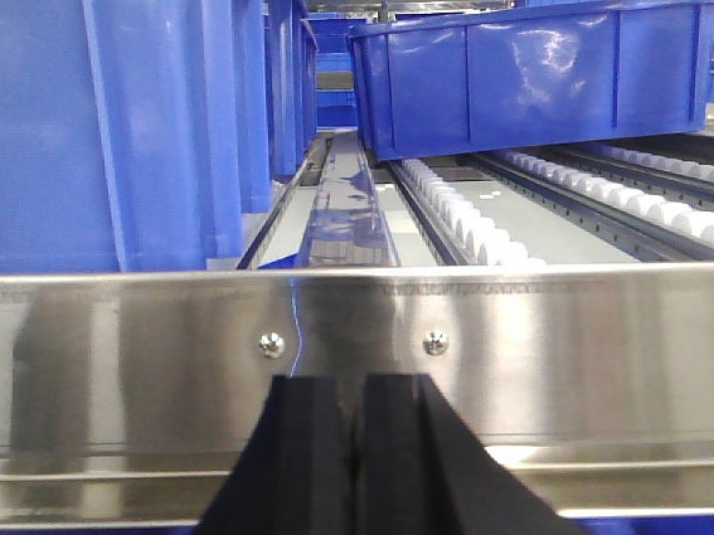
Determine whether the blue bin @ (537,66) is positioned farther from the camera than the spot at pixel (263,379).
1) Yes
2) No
1)
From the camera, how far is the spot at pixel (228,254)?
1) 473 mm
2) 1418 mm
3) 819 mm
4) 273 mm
4)
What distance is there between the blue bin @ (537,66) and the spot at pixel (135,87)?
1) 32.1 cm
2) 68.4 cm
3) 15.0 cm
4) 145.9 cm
2)
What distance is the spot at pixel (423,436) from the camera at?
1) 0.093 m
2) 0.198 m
1)
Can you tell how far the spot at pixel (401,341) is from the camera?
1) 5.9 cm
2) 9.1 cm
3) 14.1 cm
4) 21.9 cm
4)
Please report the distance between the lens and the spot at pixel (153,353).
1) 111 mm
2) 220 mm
2)
